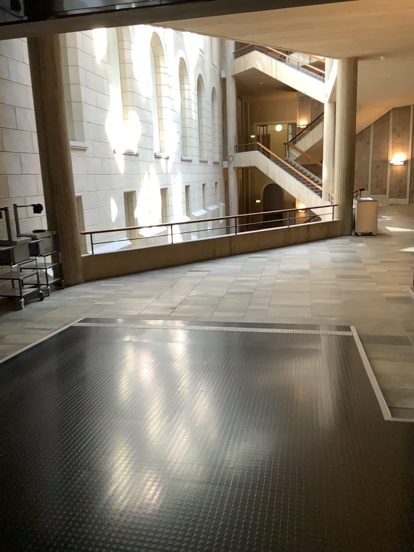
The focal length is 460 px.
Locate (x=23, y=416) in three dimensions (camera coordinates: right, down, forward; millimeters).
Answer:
(-1333, 1069, 3348)

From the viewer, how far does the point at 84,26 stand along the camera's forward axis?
334 cm

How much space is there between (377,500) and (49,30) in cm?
364

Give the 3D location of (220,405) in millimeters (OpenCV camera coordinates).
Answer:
(105, 1030, 3484)

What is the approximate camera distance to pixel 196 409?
342 centimetres

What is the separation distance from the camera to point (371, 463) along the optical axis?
2.66 metres

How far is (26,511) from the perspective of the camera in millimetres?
2307

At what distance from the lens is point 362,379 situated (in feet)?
12.9

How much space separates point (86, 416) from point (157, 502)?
3.74 ft

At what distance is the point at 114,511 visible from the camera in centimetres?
230

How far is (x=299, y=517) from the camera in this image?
222 cm

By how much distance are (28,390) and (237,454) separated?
75.2 inches

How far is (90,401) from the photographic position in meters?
3.54

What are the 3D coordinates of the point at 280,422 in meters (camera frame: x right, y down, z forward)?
(0.51, 1.06, 3.17)

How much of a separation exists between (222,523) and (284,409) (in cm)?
129

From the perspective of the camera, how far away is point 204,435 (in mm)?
3037
